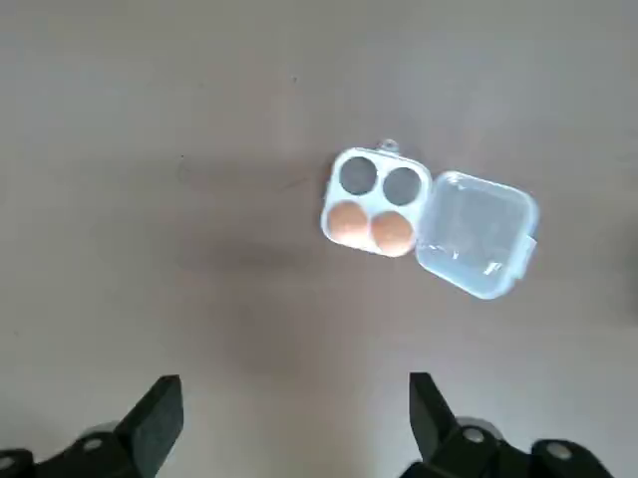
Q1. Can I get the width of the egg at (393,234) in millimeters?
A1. 39

